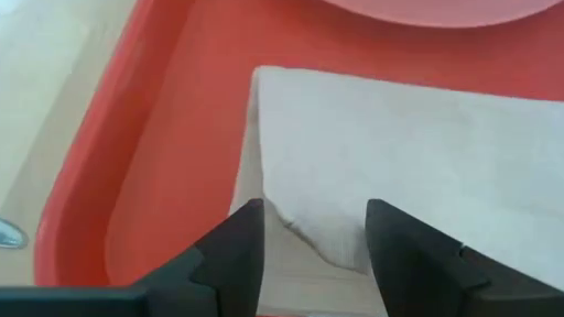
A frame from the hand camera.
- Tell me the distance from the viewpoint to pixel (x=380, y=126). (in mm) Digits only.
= 149
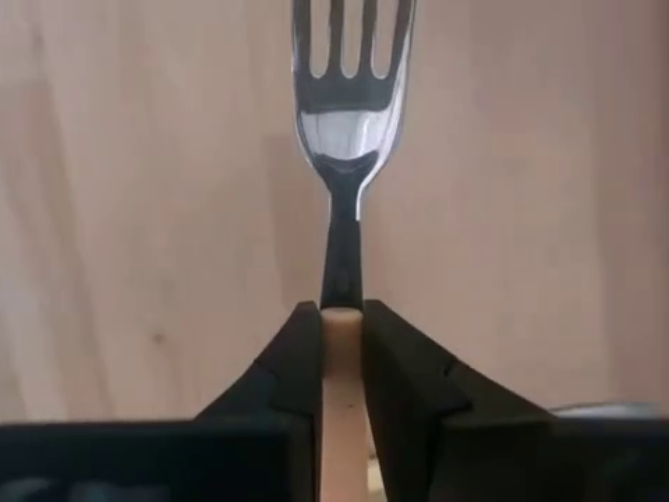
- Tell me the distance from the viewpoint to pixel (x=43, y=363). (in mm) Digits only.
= 196
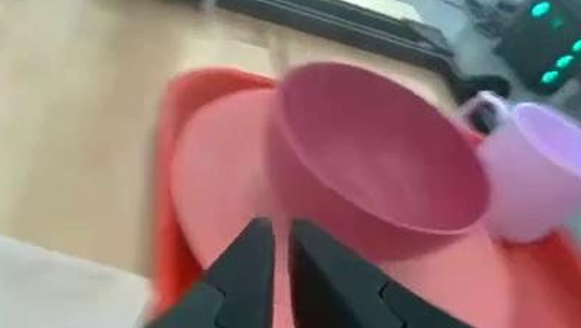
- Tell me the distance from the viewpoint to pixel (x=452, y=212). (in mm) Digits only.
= 315
